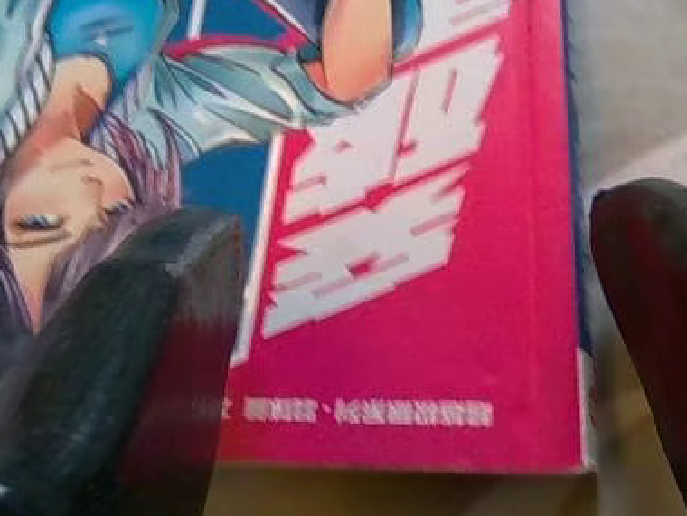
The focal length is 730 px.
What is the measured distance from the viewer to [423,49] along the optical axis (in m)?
0.120

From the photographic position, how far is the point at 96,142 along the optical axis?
0.438 ft

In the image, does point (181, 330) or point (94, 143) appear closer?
point (181, 330)

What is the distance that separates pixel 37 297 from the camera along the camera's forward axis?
0.126 m

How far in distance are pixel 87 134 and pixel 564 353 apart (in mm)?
92

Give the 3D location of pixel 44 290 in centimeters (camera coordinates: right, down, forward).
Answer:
(-4.9, 0.5, 12.6)

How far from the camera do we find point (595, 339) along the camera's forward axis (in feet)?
0.342

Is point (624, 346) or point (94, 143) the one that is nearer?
point (624, 346)

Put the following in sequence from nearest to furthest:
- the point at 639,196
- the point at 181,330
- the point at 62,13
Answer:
1. the point at 181,330
2. the point at 639,196
3. the point at 62,13

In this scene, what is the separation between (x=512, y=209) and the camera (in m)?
0.106

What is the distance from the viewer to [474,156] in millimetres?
111

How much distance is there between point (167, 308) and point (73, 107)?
0.268ft

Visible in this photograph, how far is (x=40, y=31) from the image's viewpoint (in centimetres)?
14.6

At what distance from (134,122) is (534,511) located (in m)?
0.093

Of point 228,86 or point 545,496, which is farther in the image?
point 228,86

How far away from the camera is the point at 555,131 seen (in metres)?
0.108

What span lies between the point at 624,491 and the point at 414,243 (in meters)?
0.045

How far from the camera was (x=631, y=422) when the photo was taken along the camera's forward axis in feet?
0.324

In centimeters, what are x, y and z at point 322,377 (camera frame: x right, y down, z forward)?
(-0.3, 1.7, 10.7)

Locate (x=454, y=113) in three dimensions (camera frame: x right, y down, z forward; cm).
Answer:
(1.8, -2.3, 11.5)

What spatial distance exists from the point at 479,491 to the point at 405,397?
0.68 inches

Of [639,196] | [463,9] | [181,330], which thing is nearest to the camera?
[181,330]

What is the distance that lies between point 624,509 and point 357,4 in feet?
0.303
